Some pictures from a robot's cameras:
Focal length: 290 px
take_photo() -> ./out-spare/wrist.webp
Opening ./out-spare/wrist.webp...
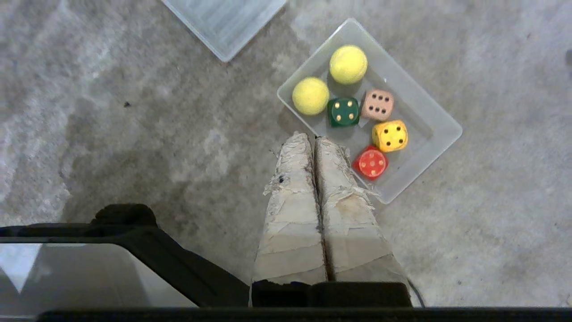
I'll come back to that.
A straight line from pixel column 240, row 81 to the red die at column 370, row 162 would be 28.8cm long.
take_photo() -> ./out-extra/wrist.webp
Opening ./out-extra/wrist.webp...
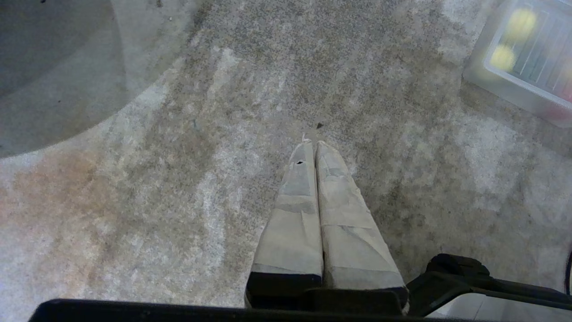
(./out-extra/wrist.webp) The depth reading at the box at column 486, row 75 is 54.5cm.
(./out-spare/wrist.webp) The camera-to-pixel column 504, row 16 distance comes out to 51.9cm.
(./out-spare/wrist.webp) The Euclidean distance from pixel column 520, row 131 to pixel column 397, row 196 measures 25.5cm.
